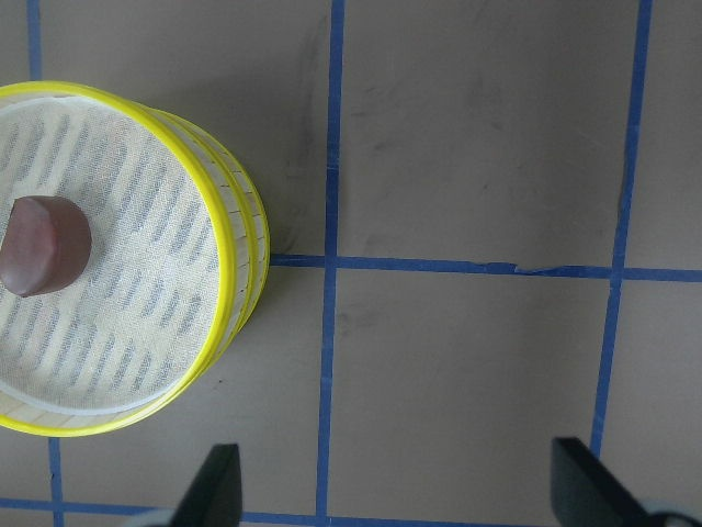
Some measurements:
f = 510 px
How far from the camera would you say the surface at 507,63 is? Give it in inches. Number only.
15.6
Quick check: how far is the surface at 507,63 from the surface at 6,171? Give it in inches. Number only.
14.5
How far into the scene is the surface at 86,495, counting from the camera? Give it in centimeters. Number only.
46.5
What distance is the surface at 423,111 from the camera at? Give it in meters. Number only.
0.404
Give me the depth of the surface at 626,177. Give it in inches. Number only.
16.0
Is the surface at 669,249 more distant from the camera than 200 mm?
yes
